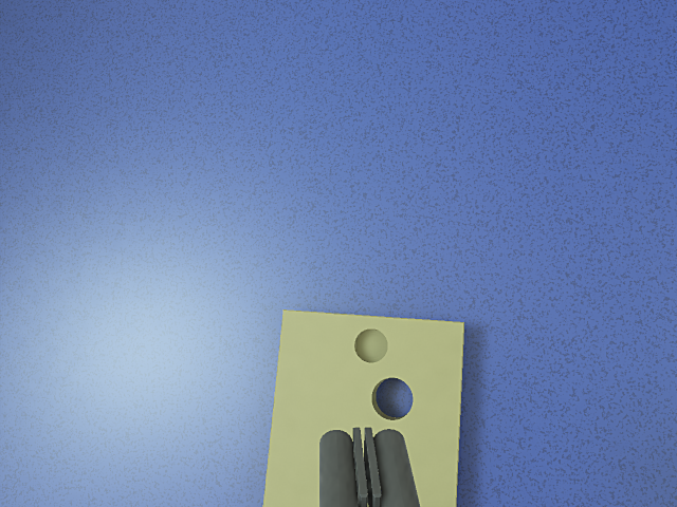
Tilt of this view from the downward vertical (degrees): 16
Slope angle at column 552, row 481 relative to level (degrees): 0
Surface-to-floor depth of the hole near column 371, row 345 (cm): 0.6
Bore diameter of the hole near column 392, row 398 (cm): 1.9
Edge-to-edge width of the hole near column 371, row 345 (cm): 1.6
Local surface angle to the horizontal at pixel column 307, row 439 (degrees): 0
